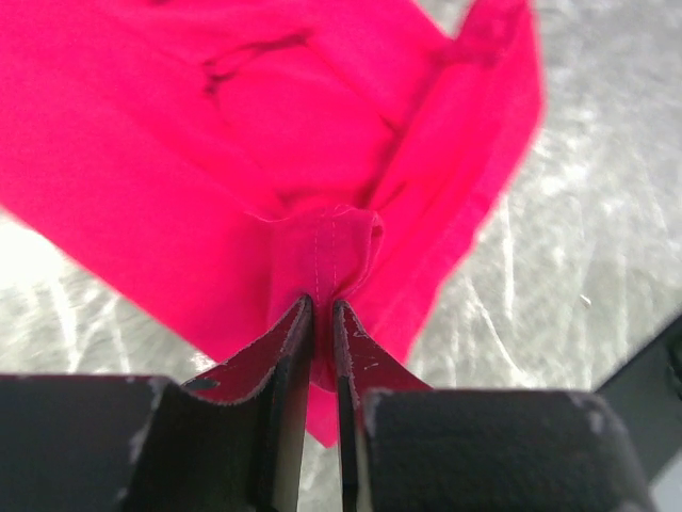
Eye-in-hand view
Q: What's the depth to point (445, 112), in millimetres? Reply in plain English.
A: 245 mm from the camera.
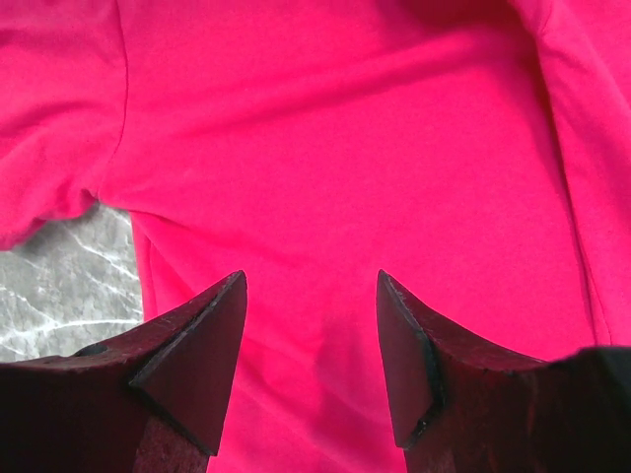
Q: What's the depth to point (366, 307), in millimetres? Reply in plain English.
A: 231 mm from the camera.
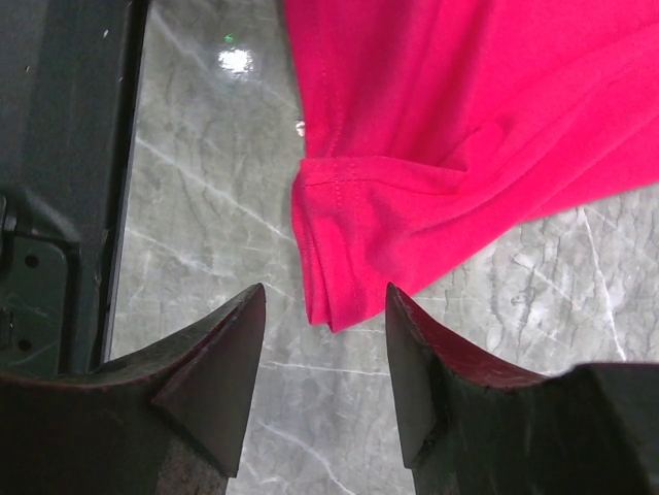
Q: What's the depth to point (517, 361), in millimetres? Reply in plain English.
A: 212 mm from the camera.
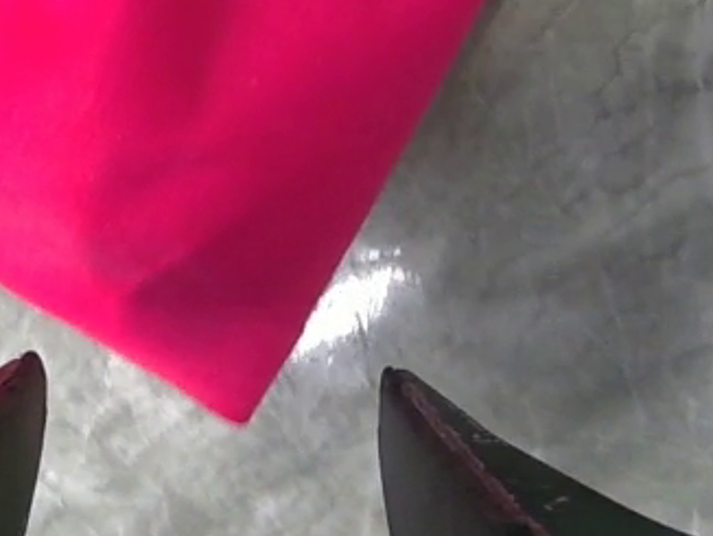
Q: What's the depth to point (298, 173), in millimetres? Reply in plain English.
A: 151 mm from the camera.
